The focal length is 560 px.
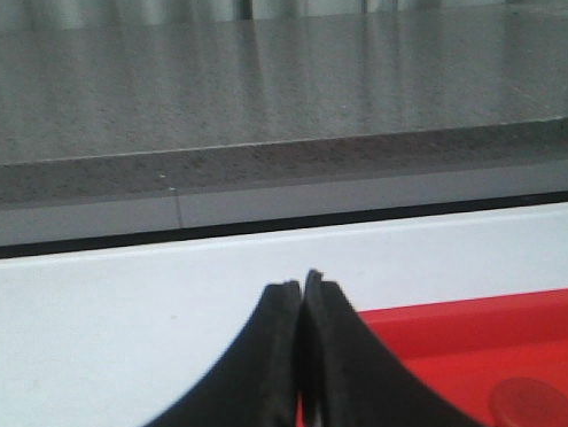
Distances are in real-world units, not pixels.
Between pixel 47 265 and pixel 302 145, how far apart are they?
0.264m

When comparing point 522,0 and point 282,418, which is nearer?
point 282,418

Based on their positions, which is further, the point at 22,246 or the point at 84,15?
the point at 84,15

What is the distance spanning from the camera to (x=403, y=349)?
15.79 inches

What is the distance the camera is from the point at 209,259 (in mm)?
532

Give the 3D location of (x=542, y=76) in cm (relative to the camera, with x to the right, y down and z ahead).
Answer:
(30.3, -16.1, 64.9)

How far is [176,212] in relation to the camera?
56.0cm

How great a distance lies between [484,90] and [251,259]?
1.056 ft

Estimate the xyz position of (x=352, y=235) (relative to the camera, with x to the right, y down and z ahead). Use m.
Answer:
(0.068, 0.022, 0.554)

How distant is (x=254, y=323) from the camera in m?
0.102

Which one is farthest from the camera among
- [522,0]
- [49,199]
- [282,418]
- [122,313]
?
[522,0]

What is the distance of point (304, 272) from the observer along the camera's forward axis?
1.656 ft

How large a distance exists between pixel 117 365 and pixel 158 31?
735 mm

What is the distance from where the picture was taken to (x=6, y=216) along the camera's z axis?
54.3cm

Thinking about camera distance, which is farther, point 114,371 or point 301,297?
point 114,371

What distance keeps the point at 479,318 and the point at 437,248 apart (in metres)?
0.131

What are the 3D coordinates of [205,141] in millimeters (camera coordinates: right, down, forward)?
(-74, -68, 530)

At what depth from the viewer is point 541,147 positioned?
541mm

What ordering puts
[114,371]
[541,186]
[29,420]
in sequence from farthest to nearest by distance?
[541,186] → [114,371] → [29,420]

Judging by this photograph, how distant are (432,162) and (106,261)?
327 mm

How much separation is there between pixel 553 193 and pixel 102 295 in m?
0.457

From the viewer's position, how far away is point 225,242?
0.556m

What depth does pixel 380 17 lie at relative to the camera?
103.0cm
